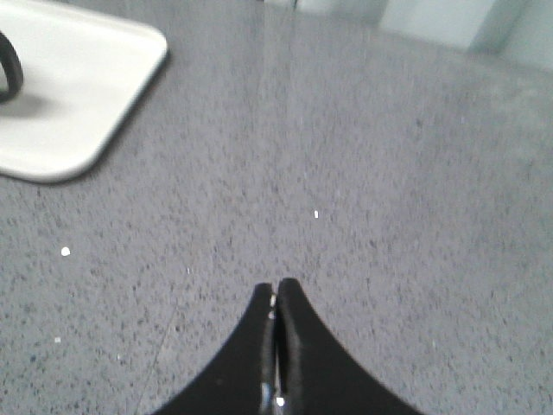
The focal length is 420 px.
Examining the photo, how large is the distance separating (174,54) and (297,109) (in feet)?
0.473

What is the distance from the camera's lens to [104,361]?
23.1 cm

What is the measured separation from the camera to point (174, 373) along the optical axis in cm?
23.2

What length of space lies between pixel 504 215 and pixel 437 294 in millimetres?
116

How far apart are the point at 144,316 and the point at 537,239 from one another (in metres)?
0.307

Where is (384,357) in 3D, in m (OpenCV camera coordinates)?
(0.067, 0.096, 0.258)

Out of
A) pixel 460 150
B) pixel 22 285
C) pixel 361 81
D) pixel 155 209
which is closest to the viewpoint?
pixel 22 285

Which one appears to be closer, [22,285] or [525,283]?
[22,285]

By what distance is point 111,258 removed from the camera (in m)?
0.273

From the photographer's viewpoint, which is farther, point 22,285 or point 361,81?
point 361,81

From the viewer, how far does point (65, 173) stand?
0.303 meters

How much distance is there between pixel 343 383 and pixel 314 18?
1.826 ft

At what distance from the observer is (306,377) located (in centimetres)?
7.1

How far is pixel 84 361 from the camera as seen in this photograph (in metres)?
0.229

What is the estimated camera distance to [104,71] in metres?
0.404

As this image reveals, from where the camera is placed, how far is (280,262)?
292mm

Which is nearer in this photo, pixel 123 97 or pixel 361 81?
pixel 123 97

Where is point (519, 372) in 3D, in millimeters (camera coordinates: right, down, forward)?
(152, 108, 265)

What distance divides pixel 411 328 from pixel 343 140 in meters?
0.184

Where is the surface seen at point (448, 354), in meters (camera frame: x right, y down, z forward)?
(0.108, 0.097, 0.266)

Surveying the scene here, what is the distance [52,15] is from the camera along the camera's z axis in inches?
17.80

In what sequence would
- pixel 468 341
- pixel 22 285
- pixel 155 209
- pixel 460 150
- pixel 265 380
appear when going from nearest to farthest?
1. pixel 265 380
2. pixel 22 285
3. pixel 468 341
4. pixel 155 209
5. pixel 460 150
